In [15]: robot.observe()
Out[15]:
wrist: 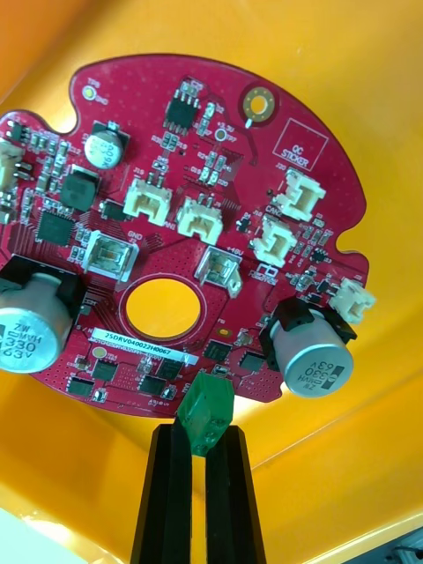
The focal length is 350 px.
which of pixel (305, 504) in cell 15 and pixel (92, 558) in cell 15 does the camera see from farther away pixel (305, 504) in cell 15
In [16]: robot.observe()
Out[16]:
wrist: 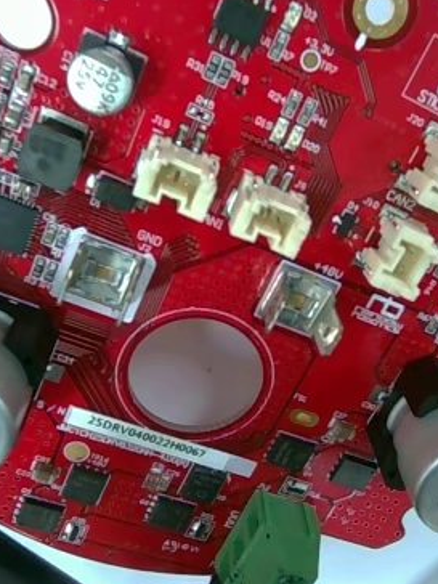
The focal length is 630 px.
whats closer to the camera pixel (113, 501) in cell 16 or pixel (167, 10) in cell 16 pixel (167, 10) in cell 16
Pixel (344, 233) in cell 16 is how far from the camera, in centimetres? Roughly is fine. 9 centimeters
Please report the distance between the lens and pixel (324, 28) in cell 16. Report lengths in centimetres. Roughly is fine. 8 centimeters
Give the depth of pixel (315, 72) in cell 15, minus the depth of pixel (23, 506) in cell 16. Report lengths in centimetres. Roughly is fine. 5 centimeters
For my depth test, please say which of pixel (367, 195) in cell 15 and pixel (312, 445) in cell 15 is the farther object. pixel (312, 445) in cell 15
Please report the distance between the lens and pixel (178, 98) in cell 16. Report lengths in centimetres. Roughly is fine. 8 centimeters
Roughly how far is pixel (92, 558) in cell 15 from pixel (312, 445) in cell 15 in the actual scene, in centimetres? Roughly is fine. 14 centimeters
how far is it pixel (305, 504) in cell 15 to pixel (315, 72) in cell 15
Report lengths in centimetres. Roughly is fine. 24 centimeters
